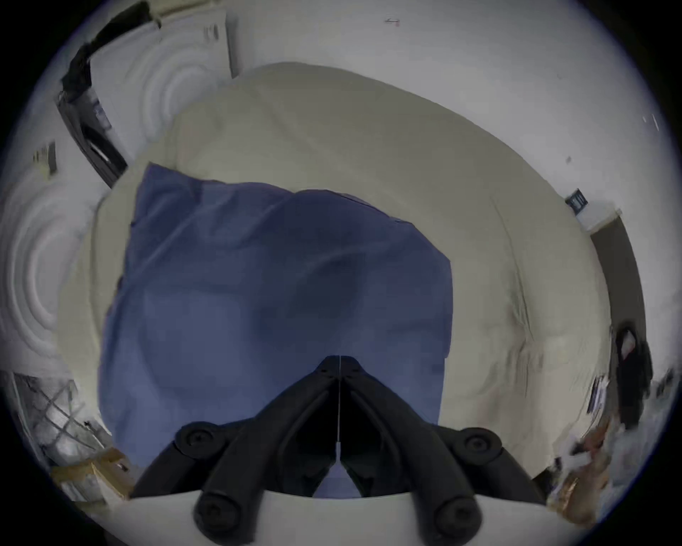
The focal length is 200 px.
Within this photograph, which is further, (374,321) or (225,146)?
(225,146)

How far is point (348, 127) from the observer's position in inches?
12.09

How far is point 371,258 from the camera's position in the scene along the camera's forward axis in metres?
0.224

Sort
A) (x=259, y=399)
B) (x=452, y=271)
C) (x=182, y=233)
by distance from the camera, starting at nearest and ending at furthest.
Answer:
(x=259, y=399)
(x=182, y=233)
(x=452, y=271)

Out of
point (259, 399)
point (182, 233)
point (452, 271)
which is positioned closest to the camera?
point (259, 399)

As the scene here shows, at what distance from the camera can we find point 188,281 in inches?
7.08

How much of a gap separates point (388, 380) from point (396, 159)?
324 millimetres

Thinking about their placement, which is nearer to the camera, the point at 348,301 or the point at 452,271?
the point at 348,301

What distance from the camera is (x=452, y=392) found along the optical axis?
19.1cm

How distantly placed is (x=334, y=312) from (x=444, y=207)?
0.232 m

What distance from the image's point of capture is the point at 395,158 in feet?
0.970

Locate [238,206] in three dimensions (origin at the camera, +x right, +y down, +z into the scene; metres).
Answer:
(-0.122, -0.079, 0.210)

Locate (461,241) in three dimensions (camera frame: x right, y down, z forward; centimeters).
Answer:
(17.8, -4.8, 26.2)

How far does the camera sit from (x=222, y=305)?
181 mm

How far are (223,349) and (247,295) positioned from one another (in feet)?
0.199

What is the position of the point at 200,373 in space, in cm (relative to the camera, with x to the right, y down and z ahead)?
(-14.2, 10.1, 15.5)

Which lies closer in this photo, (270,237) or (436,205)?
(270,237)

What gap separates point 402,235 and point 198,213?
253 millimetres

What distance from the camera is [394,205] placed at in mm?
257

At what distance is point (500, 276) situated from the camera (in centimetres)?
25.9

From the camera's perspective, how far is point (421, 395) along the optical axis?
18.7cm

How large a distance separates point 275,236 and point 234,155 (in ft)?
0.537
